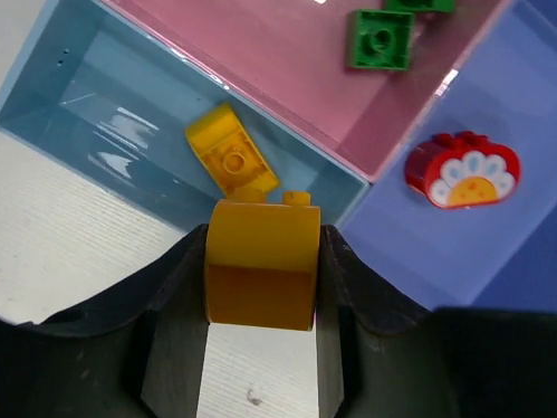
Question: Is the square green lego seen at column 377, row 34 wider than 87 mm across?
a. No b. Yes
Answer: a

Question: Horizontal centring check: should the square green lego seen at column 377, row 34 move left or right, with the camera held still?
a. left b. right
Answer: a

